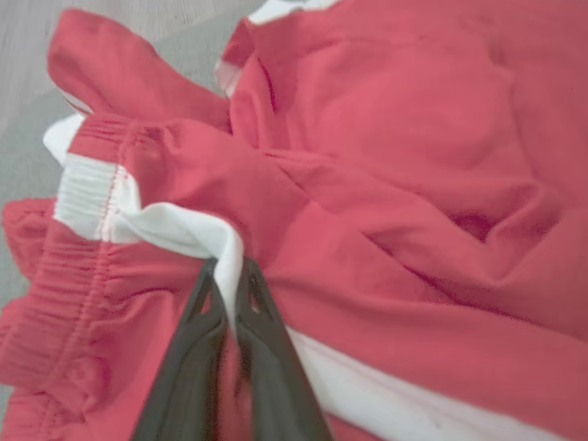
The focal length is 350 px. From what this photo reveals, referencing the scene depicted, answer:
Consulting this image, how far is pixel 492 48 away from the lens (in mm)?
163

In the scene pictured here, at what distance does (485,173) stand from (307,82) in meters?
0.08

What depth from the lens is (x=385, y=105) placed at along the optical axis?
143 mm

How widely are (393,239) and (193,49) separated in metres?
0.18

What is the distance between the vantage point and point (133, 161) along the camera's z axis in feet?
0.34

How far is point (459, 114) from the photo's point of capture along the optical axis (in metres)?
0.14

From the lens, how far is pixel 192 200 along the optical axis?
107 mm

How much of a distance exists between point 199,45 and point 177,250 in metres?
0.17

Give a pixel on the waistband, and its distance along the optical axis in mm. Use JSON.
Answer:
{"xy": [85, 283], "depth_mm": 92}

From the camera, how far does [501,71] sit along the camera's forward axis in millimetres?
150

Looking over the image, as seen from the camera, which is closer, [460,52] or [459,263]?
[459,263]

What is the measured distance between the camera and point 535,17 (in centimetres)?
17.4

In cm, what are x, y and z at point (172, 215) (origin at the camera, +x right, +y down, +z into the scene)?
(-3.6, -0.2, 10.0)

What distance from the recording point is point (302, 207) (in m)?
0.12

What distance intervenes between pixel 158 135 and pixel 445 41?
12.4cm

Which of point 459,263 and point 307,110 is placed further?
point 307,110

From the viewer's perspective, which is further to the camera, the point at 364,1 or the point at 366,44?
the point at 364,1

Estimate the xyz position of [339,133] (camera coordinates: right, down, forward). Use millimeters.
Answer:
(17, -33, 141)
